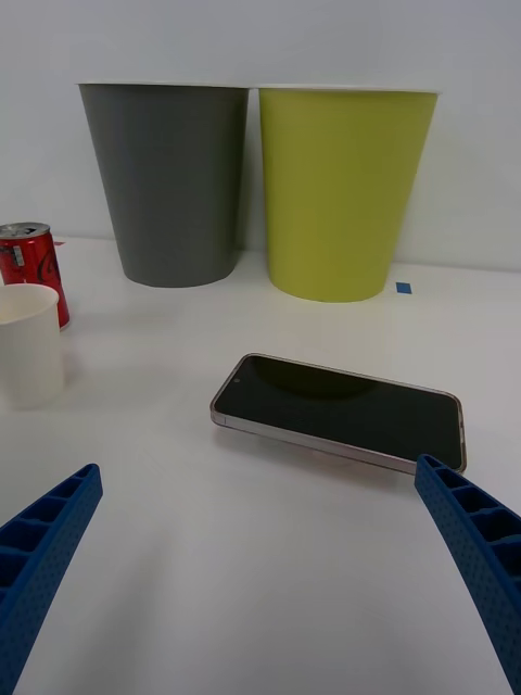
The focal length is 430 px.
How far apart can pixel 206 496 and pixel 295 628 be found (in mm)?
92

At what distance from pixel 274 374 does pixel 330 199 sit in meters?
0.235

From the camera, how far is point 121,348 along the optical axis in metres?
0.421

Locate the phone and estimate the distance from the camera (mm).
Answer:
(340, 412), 284 mm

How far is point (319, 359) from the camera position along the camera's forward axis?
41.1cm

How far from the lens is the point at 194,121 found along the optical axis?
44.5 cm

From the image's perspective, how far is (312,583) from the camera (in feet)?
0.727

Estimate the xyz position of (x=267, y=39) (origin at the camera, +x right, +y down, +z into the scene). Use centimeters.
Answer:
(1.1, -39.5, 53.8)

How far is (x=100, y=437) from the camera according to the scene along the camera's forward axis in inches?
12.29

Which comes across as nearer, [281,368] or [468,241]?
[281,368]

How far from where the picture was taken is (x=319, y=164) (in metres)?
0.437

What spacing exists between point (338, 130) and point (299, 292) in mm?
189

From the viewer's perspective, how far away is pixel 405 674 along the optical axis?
0.187 metres

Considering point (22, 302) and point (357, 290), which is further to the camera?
point (357, 290)

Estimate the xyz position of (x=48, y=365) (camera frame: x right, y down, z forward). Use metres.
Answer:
(-0.165, 0.013, 0.332)

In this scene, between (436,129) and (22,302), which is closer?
(22,302)

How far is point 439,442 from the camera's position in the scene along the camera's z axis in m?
0.261

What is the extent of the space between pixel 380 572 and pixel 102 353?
308 millimetres
